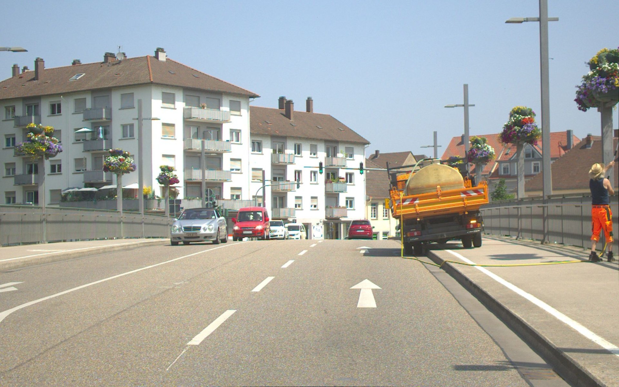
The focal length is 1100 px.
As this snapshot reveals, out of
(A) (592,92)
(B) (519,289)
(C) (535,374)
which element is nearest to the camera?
(C) (535,374)

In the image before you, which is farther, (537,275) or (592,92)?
(592,92)

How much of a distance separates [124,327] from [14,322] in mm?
1727

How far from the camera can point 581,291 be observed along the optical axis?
15.4m

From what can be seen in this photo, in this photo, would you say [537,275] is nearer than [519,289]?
No

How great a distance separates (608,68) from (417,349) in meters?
12.2

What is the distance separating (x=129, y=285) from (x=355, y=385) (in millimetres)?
10274

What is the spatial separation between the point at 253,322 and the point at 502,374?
4237mm

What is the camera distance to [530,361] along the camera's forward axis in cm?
1017

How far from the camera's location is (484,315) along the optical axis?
45.7 ft

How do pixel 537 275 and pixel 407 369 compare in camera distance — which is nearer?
pixel 407 369

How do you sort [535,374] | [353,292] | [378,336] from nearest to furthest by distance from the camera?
1. [535,374]
2. [378,336]
3. [353,292]

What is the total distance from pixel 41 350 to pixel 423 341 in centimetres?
386

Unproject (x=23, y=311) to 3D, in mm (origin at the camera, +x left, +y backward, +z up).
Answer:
(3791, -14749, -1610)

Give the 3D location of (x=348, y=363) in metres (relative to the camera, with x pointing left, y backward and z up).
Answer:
(-0.36, -9.82, -1.54)

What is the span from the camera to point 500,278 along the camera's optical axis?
58.9ft

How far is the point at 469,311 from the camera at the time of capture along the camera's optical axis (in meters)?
14.5

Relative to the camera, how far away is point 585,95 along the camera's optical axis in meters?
22.9

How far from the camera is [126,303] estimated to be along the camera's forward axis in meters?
15.3

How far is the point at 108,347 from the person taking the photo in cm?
1085

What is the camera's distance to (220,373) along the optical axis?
30.7 ft

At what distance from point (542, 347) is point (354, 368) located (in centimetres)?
208

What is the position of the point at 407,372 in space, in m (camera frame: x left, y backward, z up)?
(-0.86, -9.41, -1.55)
